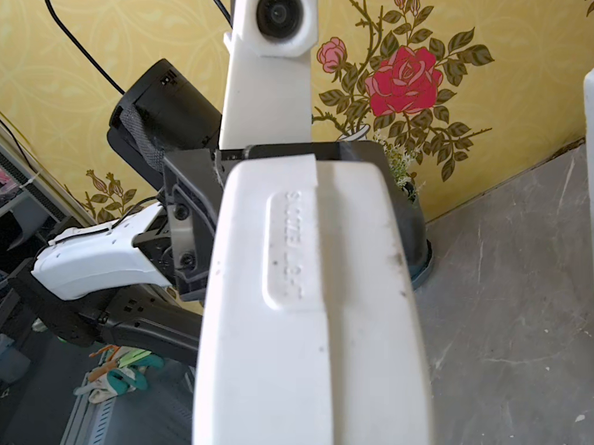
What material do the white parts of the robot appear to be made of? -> Plastic
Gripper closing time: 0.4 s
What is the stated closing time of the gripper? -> 0.4 s
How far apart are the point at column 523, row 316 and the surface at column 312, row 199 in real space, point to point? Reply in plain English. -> About 21.2 inches.
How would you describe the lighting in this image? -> The scene is lit well enough for the objects to be seen, with the lower left corner being darker.
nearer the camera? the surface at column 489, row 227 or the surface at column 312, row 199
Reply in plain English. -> The surface at column 312, row 199, by the look of it.
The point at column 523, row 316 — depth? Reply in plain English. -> Depth: 20.2 inches.
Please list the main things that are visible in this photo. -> Robot arm parts, floral wallpaper, grey surface, gloves, black cables
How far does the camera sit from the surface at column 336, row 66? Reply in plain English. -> Depth: 25.1 inches.
